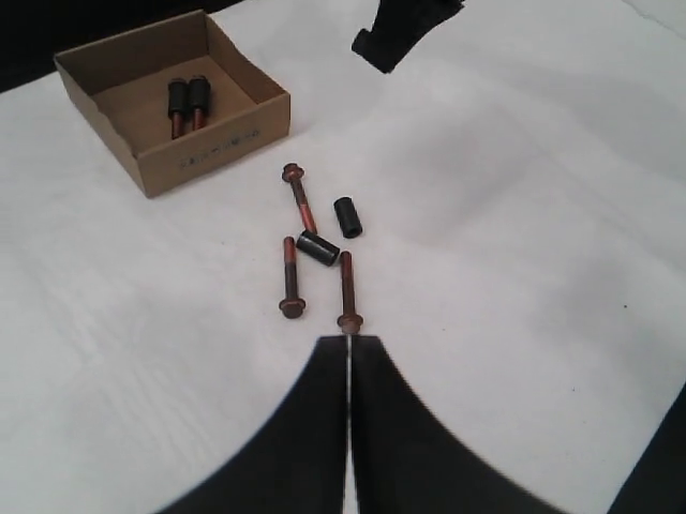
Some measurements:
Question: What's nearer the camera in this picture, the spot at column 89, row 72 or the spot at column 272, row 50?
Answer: Going with the spot at column 89, row 72.

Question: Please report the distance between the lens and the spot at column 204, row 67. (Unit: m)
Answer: Its depth is about 0.544 metres.

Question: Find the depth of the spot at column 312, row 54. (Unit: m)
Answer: Roughly 0.580 metres.

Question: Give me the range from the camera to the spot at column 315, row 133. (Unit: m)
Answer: It's roughly 0.513 metres from the lens.

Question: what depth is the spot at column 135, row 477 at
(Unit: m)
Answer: 0.327 metres or so.

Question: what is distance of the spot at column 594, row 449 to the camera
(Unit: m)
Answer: Its depth is about 0.376 metres.

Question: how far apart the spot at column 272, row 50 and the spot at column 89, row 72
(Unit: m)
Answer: Best guess: 0.185 metres.

